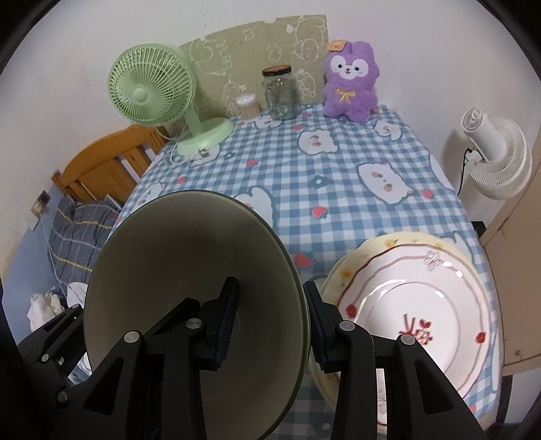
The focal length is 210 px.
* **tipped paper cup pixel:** No tipped paper cup visible
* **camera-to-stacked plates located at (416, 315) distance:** 0.158 meters
